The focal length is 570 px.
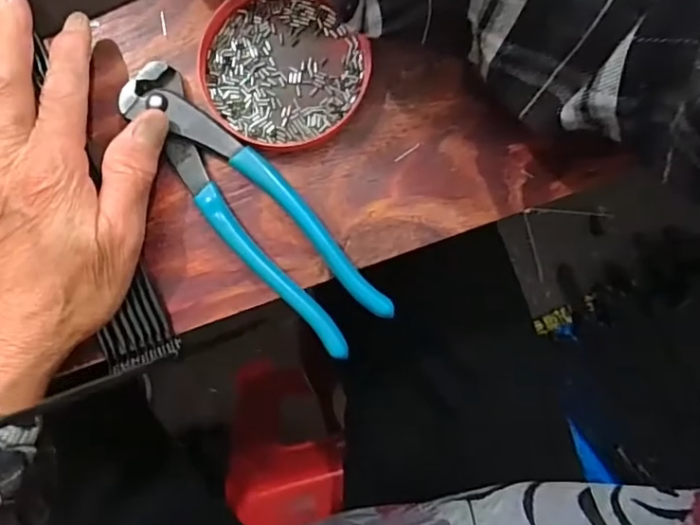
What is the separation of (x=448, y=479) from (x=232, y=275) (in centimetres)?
29.6

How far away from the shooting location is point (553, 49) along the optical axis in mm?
210

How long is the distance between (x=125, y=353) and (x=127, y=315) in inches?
0.75

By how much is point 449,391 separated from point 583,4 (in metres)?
0.358

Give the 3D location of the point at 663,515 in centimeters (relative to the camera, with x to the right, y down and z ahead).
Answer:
(8.6, 7.0, 18.8)

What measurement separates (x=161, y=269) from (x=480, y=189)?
15.9 centimetres

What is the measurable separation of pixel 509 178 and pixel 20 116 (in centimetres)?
22.4

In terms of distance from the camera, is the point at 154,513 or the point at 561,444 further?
the point at 154,513

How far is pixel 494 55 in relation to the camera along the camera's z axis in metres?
0.227

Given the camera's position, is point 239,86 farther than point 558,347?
No

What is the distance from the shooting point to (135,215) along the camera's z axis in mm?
241

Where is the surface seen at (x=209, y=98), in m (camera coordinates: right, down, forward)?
(-0.070, -0.082, 0.269)

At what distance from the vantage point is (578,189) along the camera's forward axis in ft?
3.592

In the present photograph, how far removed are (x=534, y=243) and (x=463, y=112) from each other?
83.7 cm

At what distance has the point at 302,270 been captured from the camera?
0.277 metres

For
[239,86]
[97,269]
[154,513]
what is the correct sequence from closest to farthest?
[97,269] < [239,86] < [154,513]

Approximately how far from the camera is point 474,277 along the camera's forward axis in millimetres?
480

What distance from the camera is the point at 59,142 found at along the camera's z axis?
227 mm

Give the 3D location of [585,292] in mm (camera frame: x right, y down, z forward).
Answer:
(393, 43, 1078)

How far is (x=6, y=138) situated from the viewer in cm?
22.3

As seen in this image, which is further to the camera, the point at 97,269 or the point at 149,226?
the point at 149,226

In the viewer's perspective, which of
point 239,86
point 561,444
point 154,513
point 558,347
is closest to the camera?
point 239,86

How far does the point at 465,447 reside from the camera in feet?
1.592
